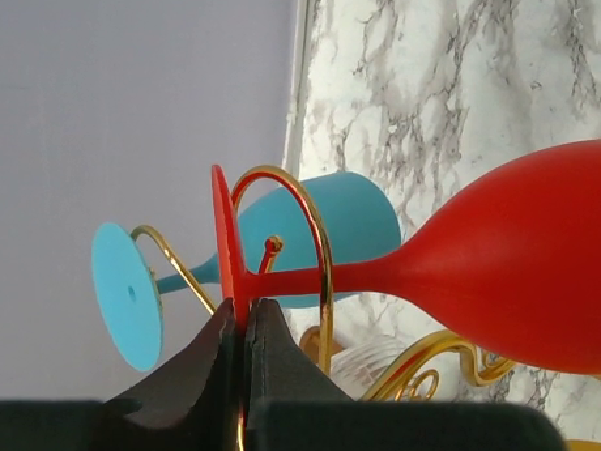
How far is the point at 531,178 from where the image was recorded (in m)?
0.16

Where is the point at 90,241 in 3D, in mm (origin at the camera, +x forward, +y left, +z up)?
(566, 237, -18)

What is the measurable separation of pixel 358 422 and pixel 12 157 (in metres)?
0.55

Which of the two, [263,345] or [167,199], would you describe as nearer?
[263,345]

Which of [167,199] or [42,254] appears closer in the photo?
[42,254]

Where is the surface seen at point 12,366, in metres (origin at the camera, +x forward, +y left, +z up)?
(0.547, 0.322, -0.157)

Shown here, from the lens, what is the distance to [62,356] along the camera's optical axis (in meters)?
0.58

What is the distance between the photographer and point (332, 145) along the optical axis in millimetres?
620

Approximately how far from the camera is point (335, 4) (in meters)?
0.59

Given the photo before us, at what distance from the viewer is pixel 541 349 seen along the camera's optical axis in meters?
0.16

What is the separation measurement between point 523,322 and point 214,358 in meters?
0.10

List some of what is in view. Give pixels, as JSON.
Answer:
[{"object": "red wine glass", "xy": [583, 259]}]

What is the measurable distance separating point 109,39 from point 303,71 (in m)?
0.24

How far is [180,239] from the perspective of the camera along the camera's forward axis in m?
0.64

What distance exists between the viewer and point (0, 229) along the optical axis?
1.644ft

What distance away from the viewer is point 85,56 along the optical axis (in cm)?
51.0

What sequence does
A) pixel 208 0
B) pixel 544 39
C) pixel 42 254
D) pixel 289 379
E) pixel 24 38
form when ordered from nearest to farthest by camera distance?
pixel 289 379, pixel 544 39, pixel 24 38, pixel 42 254, pixel 208 0

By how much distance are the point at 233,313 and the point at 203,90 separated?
0.52 m
